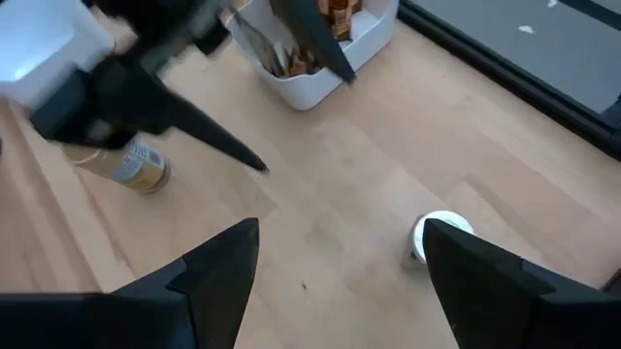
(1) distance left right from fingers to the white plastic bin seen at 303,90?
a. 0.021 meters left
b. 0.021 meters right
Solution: a. 0.021 meters left
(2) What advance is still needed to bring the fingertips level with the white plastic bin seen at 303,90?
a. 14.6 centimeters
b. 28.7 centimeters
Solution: b. 28.7 centimeters
